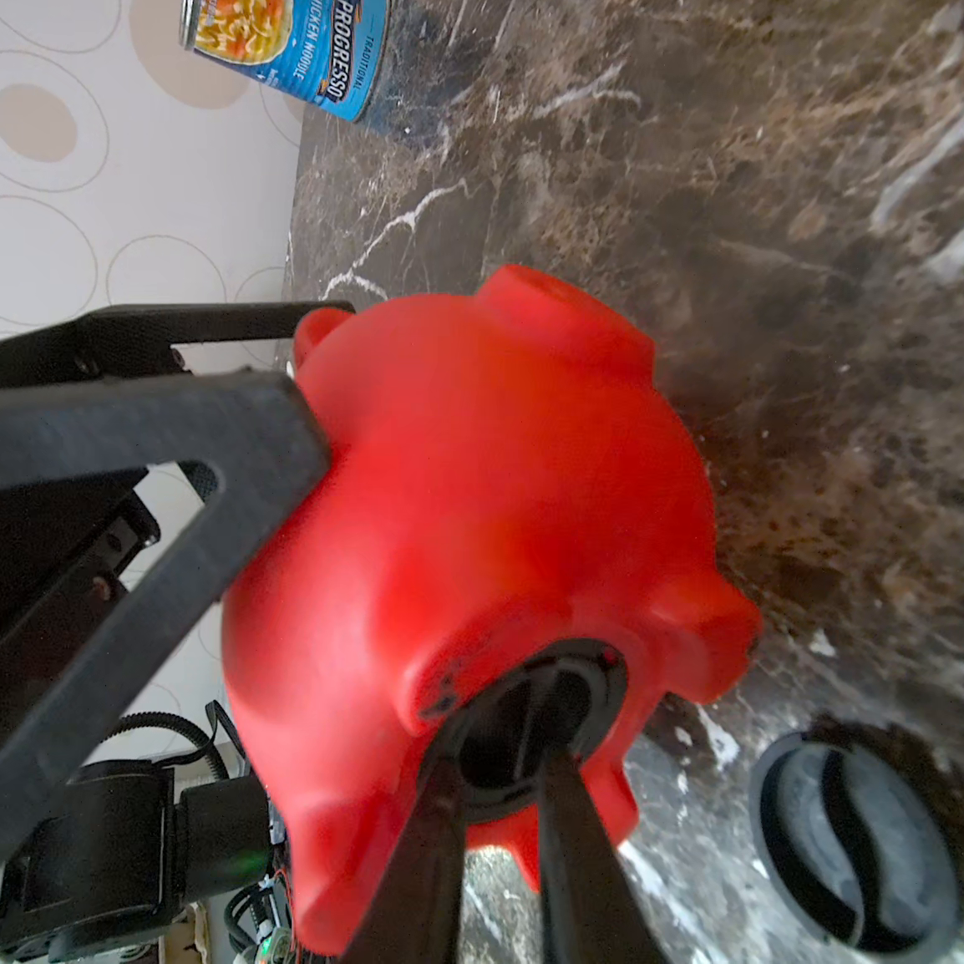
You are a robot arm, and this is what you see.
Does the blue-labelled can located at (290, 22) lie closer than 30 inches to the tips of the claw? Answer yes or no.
Yes
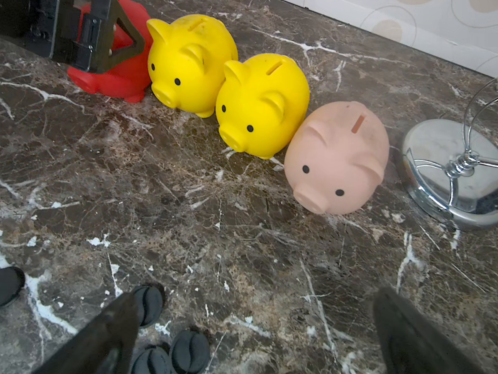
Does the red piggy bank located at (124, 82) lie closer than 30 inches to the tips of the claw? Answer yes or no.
Yes
